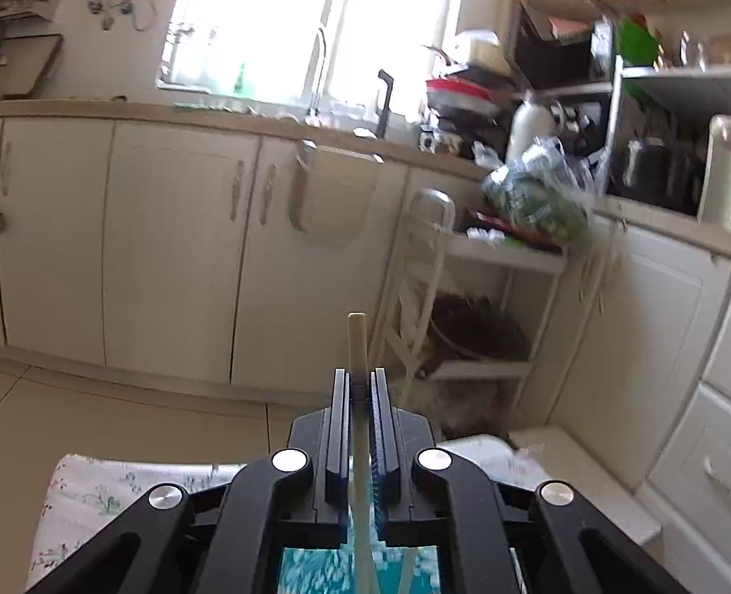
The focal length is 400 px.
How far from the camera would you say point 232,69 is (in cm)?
126.8

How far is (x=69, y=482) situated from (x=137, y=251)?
0.750 meters

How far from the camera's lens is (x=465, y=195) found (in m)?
1.018

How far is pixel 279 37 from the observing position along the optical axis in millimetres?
1275

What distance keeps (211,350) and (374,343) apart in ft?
1.465

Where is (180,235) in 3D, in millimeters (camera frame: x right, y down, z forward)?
(-446, -145, 886)

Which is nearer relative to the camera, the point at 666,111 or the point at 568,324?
the point at 568,324

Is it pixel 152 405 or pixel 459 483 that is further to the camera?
pixel 152 405

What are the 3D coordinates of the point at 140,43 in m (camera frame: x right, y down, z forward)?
(-0.829, -0.931, 1.085)

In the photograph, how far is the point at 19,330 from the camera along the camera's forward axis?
2.751 ft

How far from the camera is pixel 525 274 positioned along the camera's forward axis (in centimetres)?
104.5

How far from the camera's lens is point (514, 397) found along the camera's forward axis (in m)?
1.017

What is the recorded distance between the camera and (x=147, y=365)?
98.4cm

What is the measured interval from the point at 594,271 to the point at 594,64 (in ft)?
2.605

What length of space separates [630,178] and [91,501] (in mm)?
1235

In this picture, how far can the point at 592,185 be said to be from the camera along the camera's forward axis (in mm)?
794

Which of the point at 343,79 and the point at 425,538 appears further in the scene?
the point at 343,79
